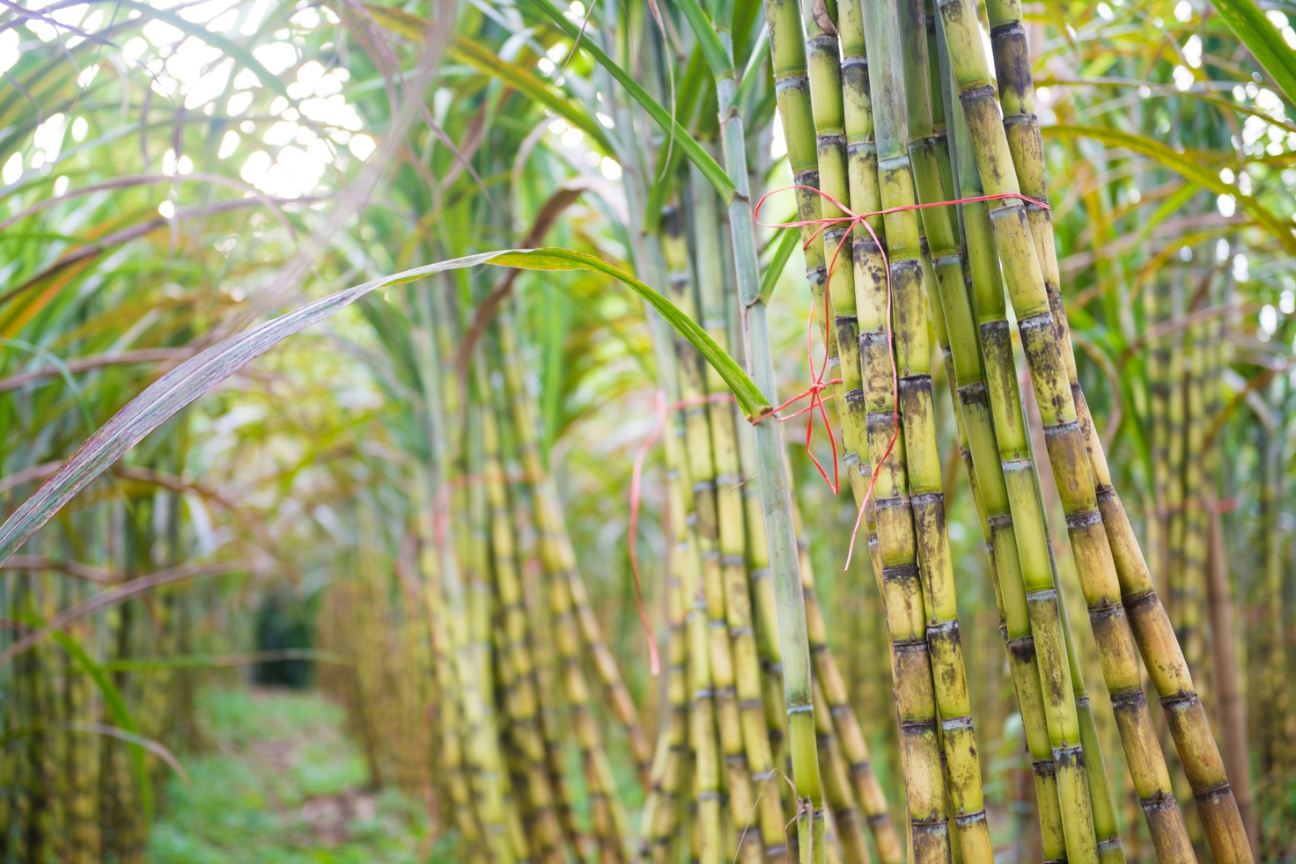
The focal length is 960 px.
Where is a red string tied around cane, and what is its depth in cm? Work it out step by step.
Location: (887, 324)
Endpoints: (845, 567), (868, 213)
Apparent size = sqrt((868 - 845)**2 + (567 - 213)**2) = 355 px
True size ~ 29.0 cm
Depth = focal length * true size / apparent size = 960 * 29.0 / 355 = 78.4 cm
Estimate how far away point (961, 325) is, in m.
0.798
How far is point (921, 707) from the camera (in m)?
0.752
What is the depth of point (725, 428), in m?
1.116
